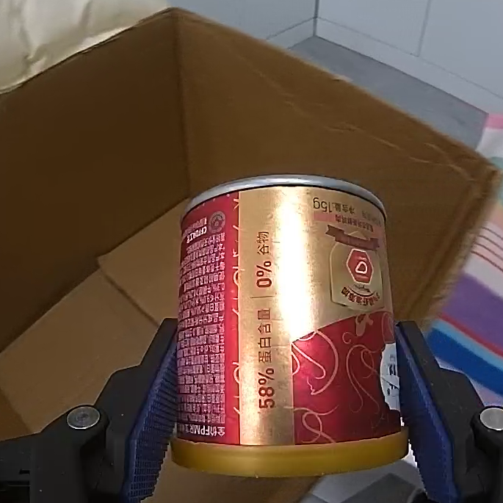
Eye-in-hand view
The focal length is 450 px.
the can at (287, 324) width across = 0.047 m
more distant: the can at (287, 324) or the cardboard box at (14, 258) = the cardboard box
